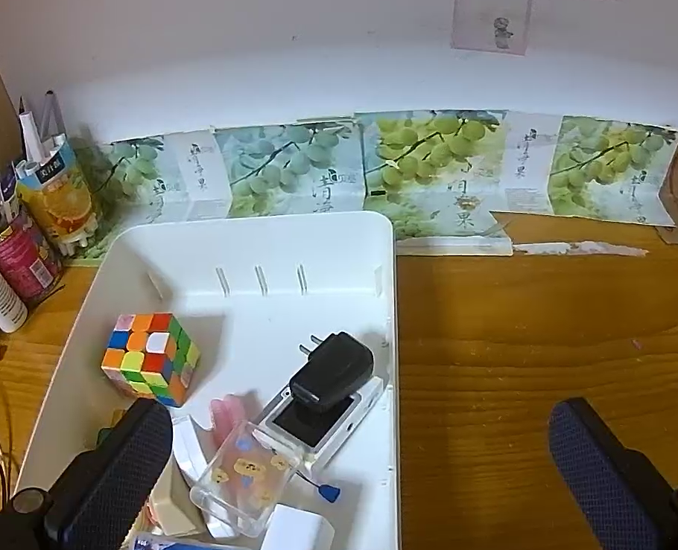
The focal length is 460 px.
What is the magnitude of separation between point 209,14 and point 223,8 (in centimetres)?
1.5

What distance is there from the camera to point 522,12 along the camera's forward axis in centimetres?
33.2

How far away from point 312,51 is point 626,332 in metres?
0.38

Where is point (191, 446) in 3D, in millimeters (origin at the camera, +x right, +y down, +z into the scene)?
(-93, 108, 265)

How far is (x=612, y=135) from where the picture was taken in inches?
15.79

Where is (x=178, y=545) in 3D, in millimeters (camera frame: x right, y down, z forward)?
(-101, 168, 237)

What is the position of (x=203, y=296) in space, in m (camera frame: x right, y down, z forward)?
(-0.128, 0.020, 0.418)

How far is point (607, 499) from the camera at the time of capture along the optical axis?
0.07 m

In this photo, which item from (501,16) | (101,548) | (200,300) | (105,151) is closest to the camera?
(101,548)

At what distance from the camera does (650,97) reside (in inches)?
14.30

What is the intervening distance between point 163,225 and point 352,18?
0.24m

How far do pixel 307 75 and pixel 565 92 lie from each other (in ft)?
0.83

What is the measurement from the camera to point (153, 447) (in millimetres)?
96

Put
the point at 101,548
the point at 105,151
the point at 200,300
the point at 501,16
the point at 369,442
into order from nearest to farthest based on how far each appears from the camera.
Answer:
the point at 101,548
the point at 369,442
the point at 501,16
the point at 200,300
the point at 105,151

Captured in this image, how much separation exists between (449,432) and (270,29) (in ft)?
1.21

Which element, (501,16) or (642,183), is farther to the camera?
(642,183)

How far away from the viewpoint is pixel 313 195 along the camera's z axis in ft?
1.65

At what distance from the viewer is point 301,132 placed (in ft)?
1.46

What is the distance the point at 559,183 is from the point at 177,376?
43.2 cm

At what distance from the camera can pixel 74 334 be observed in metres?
0.30

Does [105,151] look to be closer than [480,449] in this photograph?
No

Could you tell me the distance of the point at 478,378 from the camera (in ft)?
1.10

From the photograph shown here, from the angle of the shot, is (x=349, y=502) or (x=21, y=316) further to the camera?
(x=21, y=316)
